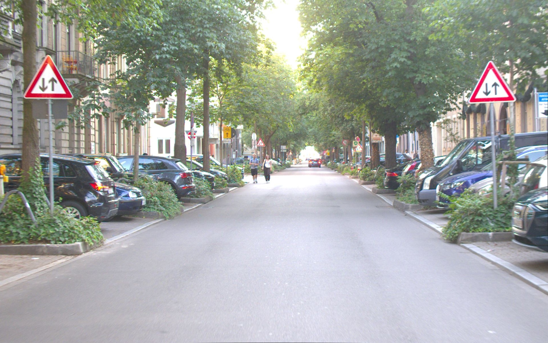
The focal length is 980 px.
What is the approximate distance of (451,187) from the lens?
23.3m

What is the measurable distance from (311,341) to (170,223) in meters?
16.3

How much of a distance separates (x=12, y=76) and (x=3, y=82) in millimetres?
534

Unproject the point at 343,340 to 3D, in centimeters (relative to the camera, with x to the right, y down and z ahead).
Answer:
(61, 147, 836)

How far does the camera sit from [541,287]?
11.9 meters

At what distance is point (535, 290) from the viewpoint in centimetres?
1180

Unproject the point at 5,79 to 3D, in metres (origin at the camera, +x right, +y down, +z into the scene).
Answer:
(-8.88, -2.91, 32.56)

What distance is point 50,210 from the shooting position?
1723 centimetres

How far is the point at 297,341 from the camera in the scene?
826 centimetres

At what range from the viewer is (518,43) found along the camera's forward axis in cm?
1764

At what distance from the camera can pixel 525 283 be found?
12469 millimetres

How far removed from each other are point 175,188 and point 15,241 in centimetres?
1088

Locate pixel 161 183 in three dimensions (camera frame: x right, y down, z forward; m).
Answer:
(-3.23, 0.44, 28.43)

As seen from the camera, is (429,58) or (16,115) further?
(16,115)

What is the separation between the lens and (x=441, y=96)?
97.9ft

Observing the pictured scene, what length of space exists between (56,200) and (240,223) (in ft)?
22.7

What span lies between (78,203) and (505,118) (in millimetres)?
33295

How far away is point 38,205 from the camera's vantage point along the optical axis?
17133 mm

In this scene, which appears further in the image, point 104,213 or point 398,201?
point 398,201

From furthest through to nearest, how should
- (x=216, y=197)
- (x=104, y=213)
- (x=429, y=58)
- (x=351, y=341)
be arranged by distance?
(x=216, y=197) > (x=429, y=58) > (x=104, y=213) > (x=351, y=341)

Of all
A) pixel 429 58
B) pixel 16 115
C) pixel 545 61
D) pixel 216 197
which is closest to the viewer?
pixel 545 61

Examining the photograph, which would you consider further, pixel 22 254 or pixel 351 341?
pixel 22 254

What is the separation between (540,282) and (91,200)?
35.7ft
